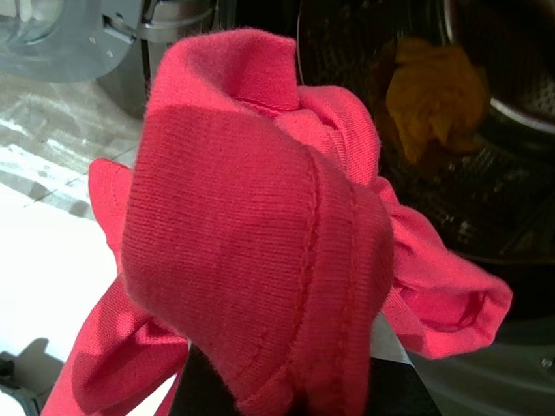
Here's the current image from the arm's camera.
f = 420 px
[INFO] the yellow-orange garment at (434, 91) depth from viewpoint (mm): 708
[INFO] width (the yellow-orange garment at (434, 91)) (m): 0.170
